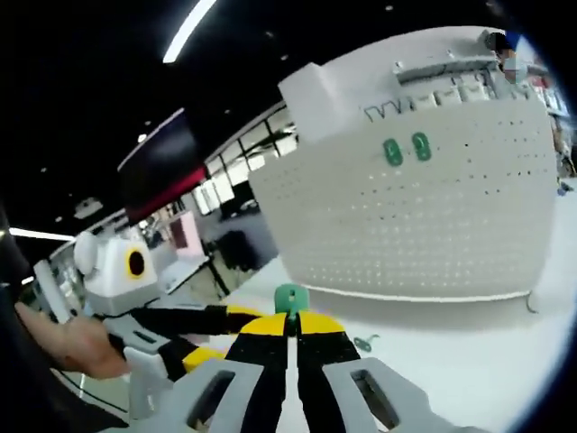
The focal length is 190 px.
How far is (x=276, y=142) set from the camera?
3934 millimetres

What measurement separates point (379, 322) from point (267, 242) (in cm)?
234.9

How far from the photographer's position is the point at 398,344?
10.35 inches

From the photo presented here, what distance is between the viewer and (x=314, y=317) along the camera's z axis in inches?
3.84

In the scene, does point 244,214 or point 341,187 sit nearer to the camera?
point 341,187

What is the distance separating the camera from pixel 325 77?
2196 mm

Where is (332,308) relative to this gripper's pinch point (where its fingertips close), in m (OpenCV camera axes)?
(0.088, 0.157, 0.306)

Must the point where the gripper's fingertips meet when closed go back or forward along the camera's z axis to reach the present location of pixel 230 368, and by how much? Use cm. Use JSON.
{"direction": "back", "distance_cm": 7.7}

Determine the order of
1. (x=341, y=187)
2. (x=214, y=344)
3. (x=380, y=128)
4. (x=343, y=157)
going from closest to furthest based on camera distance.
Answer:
(x=380, y=128)
(x=343, y=157)
(x=341, y=187)
(x=214, y=344)

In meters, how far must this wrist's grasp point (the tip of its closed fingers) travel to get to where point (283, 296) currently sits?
0.02

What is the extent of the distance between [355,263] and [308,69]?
293.8cm

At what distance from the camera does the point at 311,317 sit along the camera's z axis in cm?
9.7

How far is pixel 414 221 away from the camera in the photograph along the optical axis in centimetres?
28.6

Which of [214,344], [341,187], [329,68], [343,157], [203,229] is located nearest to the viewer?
[343,157]

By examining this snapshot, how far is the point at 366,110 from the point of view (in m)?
2.23

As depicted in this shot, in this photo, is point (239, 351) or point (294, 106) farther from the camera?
point (294, 106)

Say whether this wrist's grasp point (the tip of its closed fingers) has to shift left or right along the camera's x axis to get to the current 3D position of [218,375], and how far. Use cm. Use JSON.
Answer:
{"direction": "left", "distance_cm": 3.7}

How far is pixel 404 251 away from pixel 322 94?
2.71 metres

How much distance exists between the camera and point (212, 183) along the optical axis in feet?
18.40

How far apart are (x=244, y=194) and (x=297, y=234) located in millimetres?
2791

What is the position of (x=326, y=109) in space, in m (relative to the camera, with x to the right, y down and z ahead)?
(0.492, -1.608, 2.330)

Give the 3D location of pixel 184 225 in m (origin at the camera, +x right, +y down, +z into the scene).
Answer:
(-0.531, 0.008, 0.839)

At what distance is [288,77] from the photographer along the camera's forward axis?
2369 millimetres

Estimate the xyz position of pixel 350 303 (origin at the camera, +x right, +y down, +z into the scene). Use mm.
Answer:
(144, 198, 427)

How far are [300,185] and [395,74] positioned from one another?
201.4 centimetres

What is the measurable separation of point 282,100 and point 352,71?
1.70m

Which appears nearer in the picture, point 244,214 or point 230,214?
point 244,214
